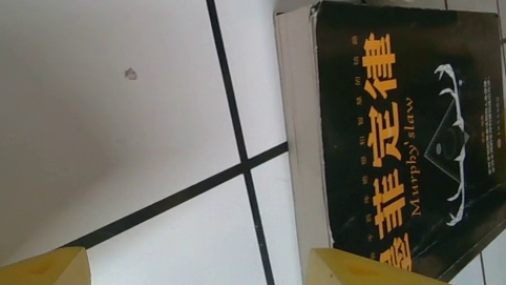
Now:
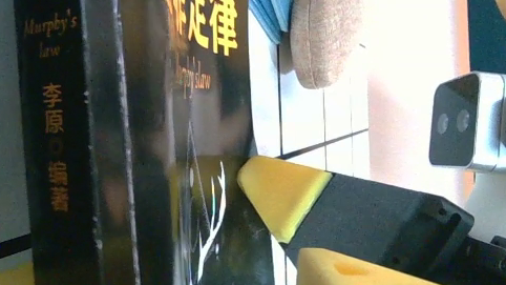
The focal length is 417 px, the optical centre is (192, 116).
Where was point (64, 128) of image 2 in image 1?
moved
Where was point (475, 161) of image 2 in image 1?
out of view
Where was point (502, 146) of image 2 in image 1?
out of view
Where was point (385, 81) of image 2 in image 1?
out of view
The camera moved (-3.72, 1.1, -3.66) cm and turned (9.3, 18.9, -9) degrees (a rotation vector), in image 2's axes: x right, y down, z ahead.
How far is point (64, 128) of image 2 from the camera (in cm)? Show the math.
Match in image 1: it moved, so can't triangulate
Estimated depth: about 5.3 cm
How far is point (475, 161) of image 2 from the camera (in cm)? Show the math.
Match in image 1: out of view, so can't triangulate
Estimated depth: about 16.4 cm
